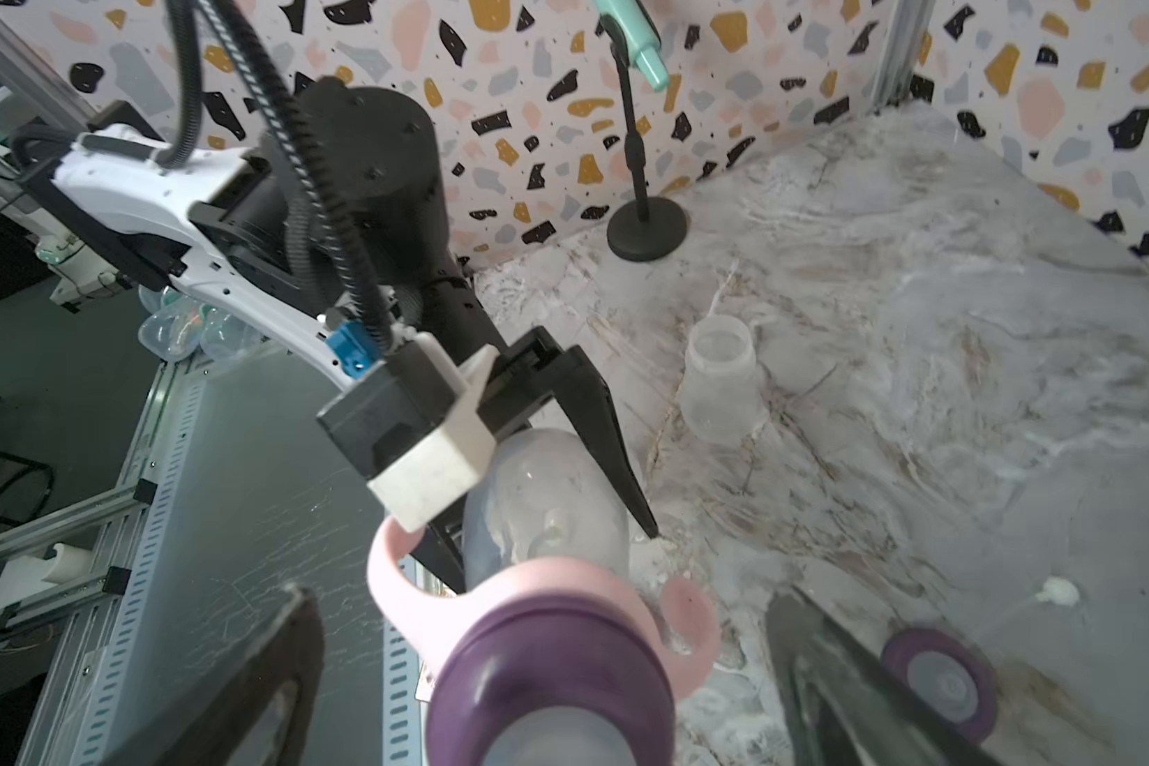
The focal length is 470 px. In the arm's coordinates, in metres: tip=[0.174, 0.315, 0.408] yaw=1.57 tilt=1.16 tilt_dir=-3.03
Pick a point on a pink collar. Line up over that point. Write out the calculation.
Pink collar: at (538, 580)
Where the gripper would land: (575, 635)
Error right in the picture ≈ -0.011 m
Error up in the picture ≈ 0.013 m
Picture right, in the arm's axes = (cos(yaw), sin(yaw)) = (cos(1.57), sin(1.57)) = (0.001, 1.000)
Picture up, in the arm's axes = (-sin(yaw), cos(yaw)) = (-1.000, 0.001)
Move = error right × picture right + error up × picture up = -0.011 × (0.001, 1.000) + 0.013 × (-1.000, 0.001) = (-0.013, -0.011) m
New position = tip + move = (0.174, 0.315) + (-0.013, -0.011) = (0.161, 0.304) m
Length of the move = √((-0.013)² + (-0.011)²) = 0.017 m
Already lined up (within 0.02 m)? 0.017 < 0.02, so yes
